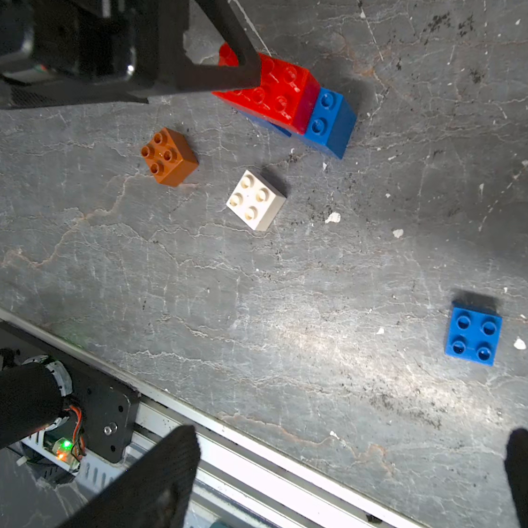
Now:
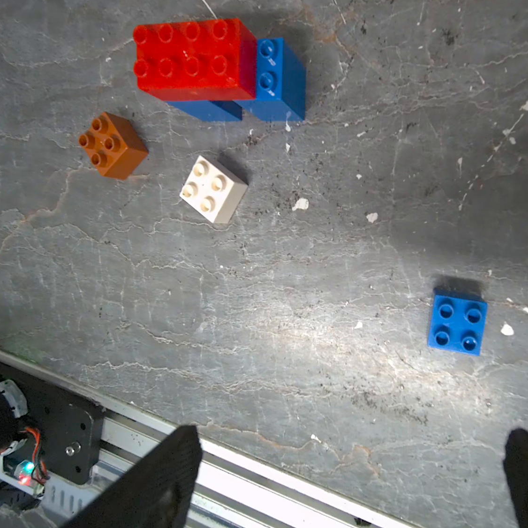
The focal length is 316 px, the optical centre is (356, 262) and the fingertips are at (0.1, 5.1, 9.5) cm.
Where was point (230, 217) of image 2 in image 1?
[268, 225]
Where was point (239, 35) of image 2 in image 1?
[303, 82]
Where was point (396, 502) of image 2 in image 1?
[407, 501]
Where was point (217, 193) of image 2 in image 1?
[260, 204]
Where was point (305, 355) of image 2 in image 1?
[329, 356]
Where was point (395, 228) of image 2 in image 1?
[418, 244]
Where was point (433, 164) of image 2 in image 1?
[456, 188]
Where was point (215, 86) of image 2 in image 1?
[272, 118]
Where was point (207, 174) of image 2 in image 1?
[253, 187]
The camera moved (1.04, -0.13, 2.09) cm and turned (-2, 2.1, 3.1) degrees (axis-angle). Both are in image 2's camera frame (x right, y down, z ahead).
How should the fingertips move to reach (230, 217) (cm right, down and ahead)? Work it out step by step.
Same point in image 1: (268, 225)
Lens distortion: small
Corrected for the turn = (268, 225) rotated by (2, -2.1, -3.1) degrees = (253, 219)
Disparity in x = 253 - 230 = 23 px
Pixels from centre = 253 - 356 = -103 px
Depth = (focal length × move right - pixels from centre × move ahead) / disparity = (316 × 1.04 - (-103) × 2.09) / 23 = (328.64 - (-215.27)) / 23 = 543.91 / 23 = 23.6 cm
Right of the camera ≈ -9.5 cm
Down from the camera ≈ -3.1 cm
Offset = (right, down, depth) - fingertips = (-9.5, -3.1, 23.6) - (0.1, 5.1, 9.5) = (-9.6, -8.2, 14.1) cm
Between the fingers? no
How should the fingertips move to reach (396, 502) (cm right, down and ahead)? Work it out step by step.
Same point in image 1: (407, 501)
Lens distortion: small
Corrected for the turn = (407, 501) rotated by (2, -2.1, -3.1) degrees = (406, 480)
Disparity in y = 480 - 502 = -22 px
Pixels from centre = 480 - 262 = 218 px
Depth = (focal length × move down - pixels from centre × move ahead) / disparity = (316 × (-0.13) - 218 × 2.09) / (-22) = (-41.08 - 455.62) / (-22) = -496.7 / (-22) = 22.6 cm
Right of the camera ≈ 2.9 cm
Down from the camera ≈ 16.1 cm
Offset = (right, down, depth) - fingertips = (2.9, 16.1, 22.6) - (0.1, 5.1, 9.5) = (2.8, 11.0, 13.1) cm
Between the fingers? no
